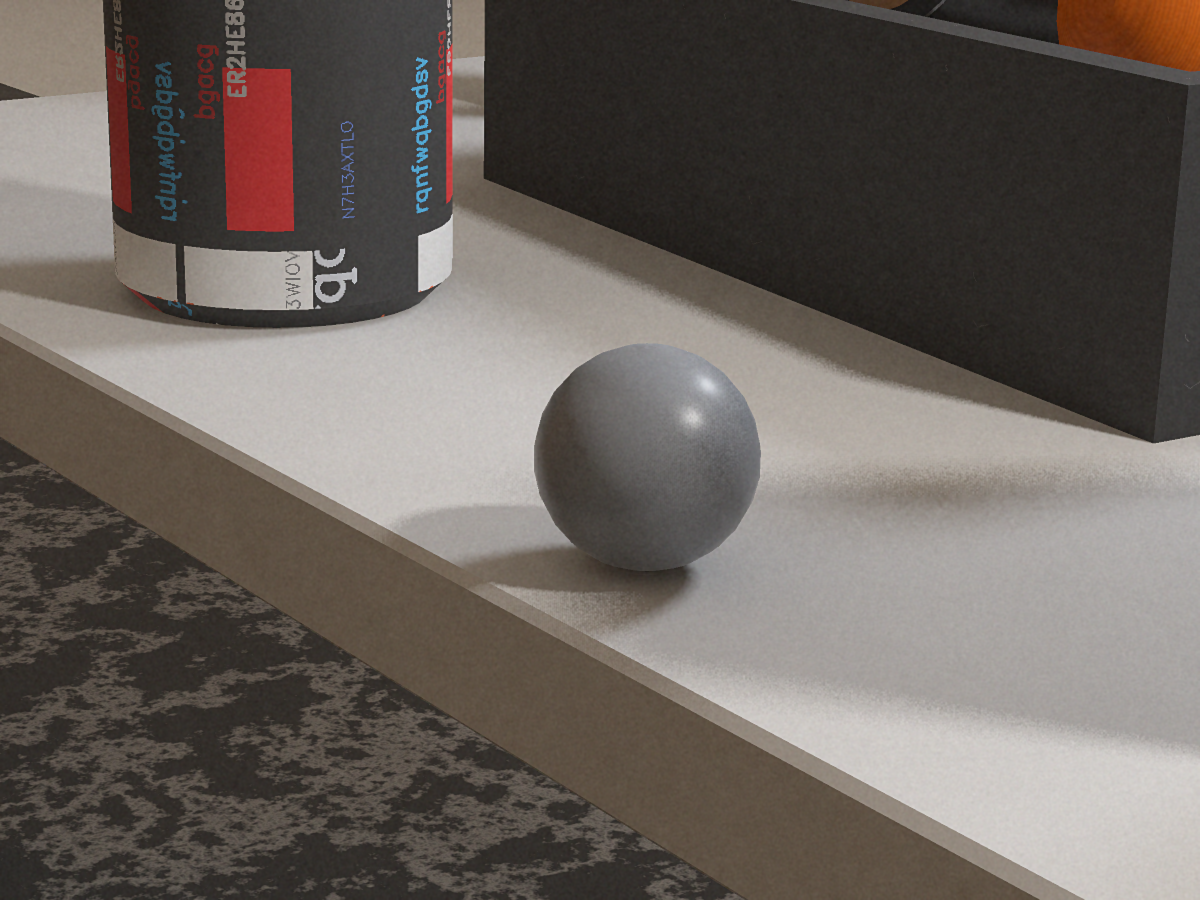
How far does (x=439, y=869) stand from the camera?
189.4 cm

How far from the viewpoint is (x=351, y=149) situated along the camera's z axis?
1.805 ft

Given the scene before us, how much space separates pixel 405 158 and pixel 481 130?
0.256 m

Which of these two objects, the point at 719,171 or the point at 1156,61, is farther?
the point at 719,171

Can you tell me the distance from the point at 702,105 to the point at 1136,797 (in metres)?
0.324

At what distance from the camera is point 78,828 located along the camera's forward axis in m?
1.948

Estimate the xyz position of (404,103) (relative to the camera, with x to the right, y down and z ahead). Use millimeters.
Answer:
(-46, -82, 557)

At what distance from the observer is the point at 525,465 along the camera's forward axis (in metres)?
0.470

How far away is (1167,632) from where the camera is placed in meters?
0.393

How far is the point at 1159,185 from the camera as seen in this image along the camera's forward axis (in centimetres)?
47.9

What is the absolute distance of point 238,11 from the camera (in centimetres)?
53.5

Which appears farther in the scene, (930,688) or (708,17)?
(708,17)

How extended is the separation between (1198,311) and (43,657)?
1928mm

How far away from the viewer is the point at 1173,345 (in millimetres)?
486

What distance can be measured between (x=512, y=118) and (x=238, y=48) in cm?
18.6

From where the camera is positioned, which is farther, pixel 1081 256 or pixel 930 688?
pixel 1081 256

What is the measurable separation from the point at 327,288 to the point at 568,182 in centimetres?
14.9

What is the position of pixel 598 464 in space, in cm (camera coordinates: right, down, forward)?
(0.0, 0.2, 39.4)

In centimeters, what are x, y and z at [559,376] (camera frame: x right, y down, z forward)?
(-0.9, -1.7, 53.0)

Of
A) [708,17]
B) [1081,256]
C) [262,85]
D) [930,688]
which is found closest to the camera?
[930,688]

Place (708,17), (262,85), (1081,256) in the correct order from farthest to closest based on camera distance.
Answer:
(708,17) → (262,85) → (1081,256)

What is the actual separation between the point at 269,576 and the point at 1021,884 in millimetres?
202

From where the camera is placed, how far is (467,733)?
7.015 feet
